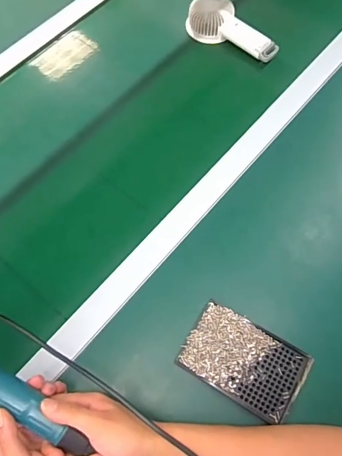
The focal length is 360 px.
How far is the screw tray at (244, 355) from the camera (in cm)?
42.5
